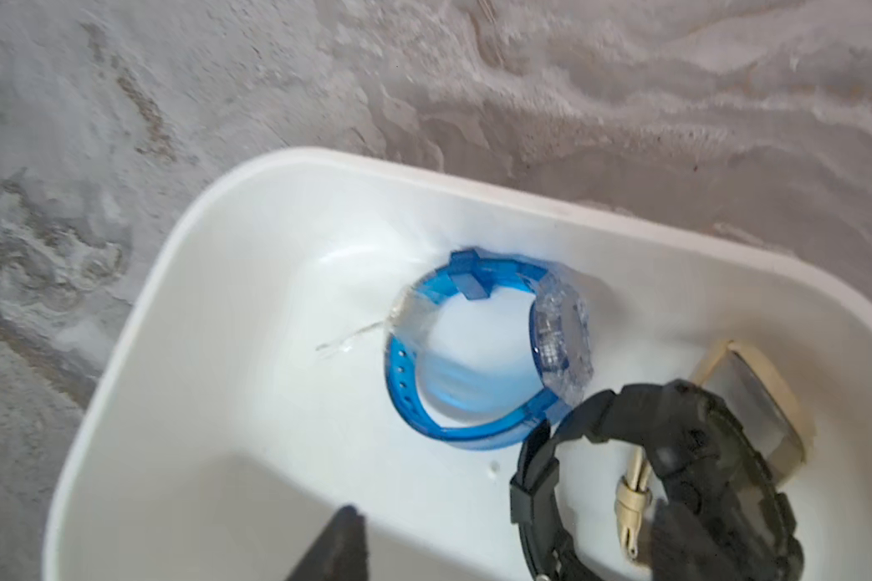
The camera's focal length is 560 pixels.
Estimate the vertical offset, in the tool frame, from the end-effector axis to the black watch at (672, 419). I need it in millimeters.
down: 29

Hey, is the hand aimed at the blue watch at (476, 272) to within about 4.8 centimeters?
yes

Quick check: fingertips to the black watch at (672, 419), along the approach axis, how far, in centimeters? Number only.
5.5

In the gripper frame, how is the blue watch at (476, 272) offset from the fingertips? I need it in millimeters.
left: 16, down: 28 and forward: 125

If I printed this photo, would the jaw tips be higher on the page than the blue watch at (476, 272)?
no

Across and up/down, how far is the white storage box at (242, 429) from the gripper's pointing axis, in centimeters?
left: 11.0 and down: 8.3

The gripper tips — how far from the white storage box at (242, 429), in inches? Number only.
6.7

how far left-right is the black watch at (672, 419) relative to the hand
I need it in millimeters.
right: 43

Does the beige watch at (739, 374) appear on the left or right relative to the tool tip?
right

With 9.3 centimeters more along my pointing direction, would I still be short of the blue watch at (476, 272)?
yes

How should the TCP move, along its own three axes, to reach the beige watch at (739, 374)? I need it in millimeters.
right: 73, down: 38 and forward: 83

